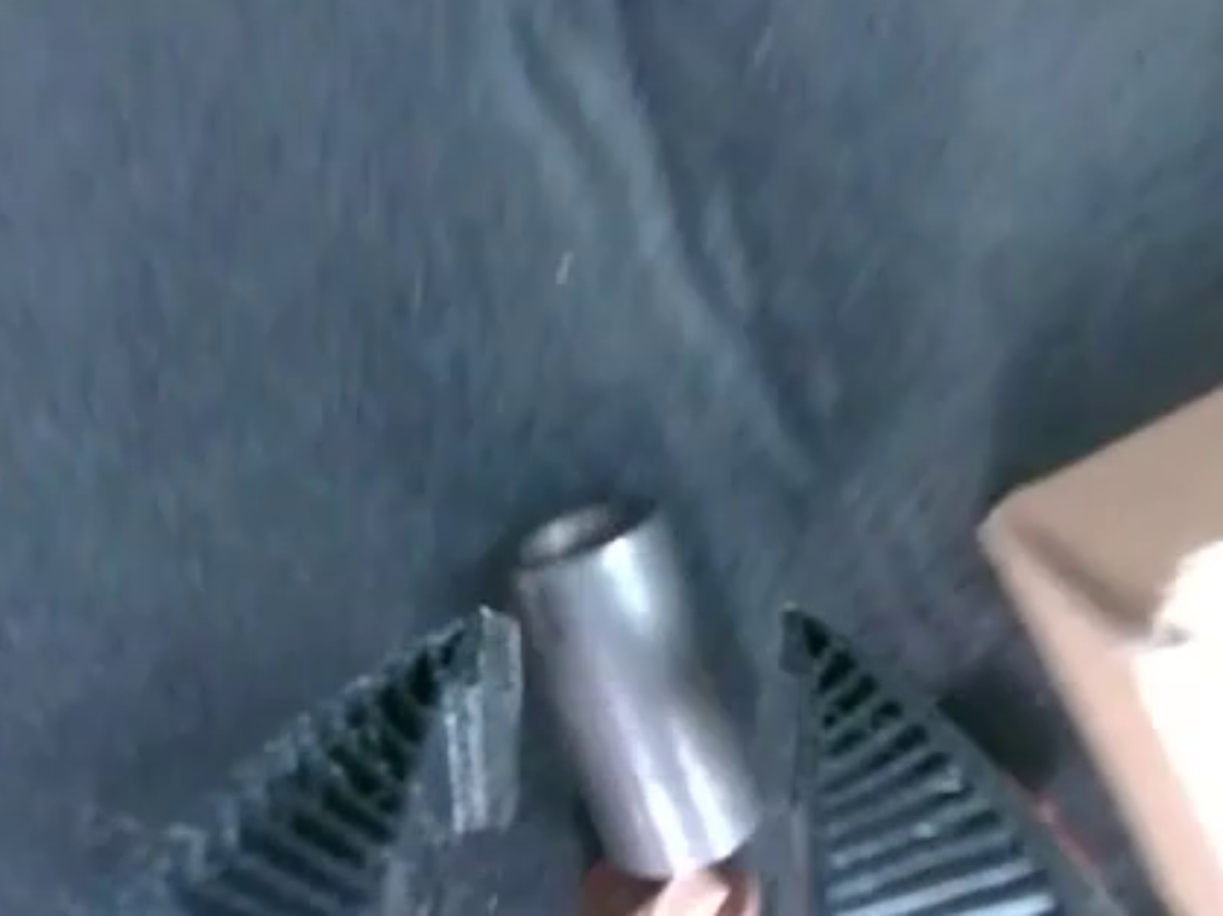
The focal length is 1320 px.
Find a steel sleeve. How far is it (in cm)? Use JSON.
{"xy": [636, 727], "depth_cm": 13.1}
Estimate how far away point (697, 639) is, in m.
0.138
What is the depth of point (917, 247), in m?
0.137
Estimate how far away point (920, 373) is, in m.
0.140
